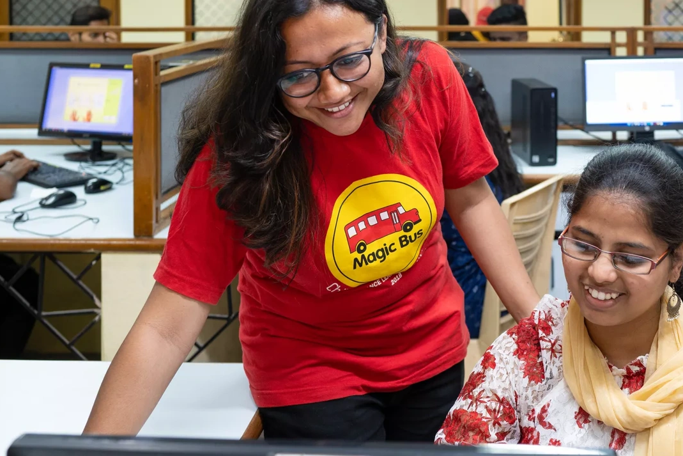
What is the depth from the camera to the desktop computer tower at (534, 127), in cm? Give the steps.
Edges: (534, 78), (534, 166)
Real size across the line of sight ≈ 31.8 cm
Size in pixels = 166 − 78 = 88 px
Focal length ≈ 950 px
Depth = focal length × real size / size in pixels = 950 × 31.8 / 88 = 343.3 cm
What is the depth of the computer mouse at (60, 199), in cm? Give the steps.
Edges: (38, 203), (75, 194)
Real size across the line of sight ≈ 11.2 cm
Size in pixels = √((75 − 38)² + (203 − 194)²) = 38 px
Depth = focal length × real size / size in pixels = 950 × 11.2 / 38 = 280.0 cm
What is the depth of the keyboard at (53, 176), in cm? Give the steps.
Edges: (21, 180), (94, 176)
Real size across the line of sight ≈ 24.3 cm
Size in pixels = √((94 − 21)² + (180 − 176)²) = 73 px
Depth = focal length × real size / size in pixels = 950 × 24.3 / 73 = 316.2 cm
